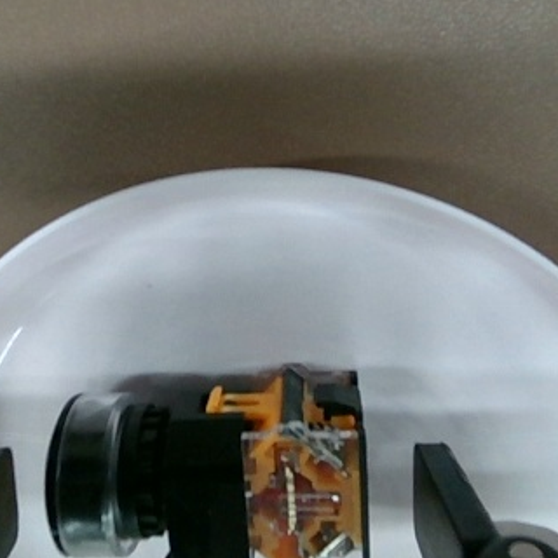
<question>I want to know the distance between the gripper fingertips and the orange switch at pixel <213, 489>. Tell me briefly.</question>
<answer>The orange switch at pixel <213, 489> is located 2.7 cm from the end effector's fingertips.</answer>
